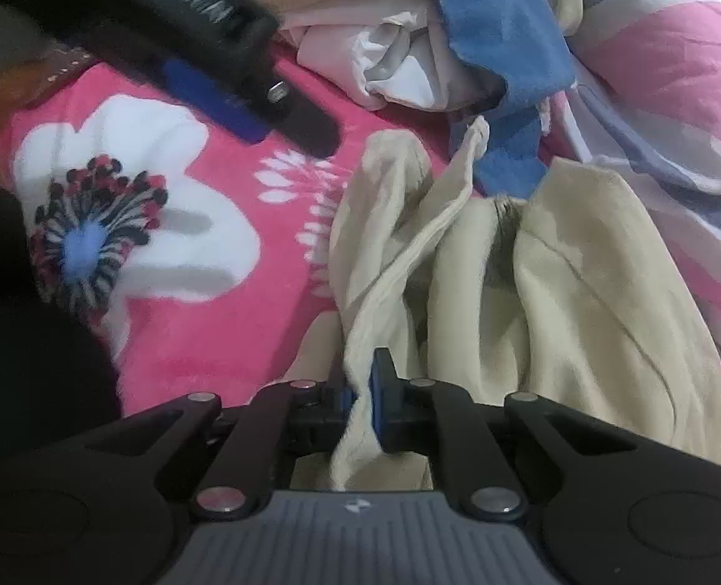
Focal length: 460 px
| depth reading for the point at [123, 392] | 199 millimetres |
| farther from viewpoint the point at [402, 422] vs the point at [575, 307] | The point at [575, 307] |
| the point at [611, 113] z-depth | 427 millimetres |
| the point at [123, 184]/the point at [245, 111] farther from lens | The point at [123, 184] |
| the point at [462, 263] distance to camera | 157 millimetres |
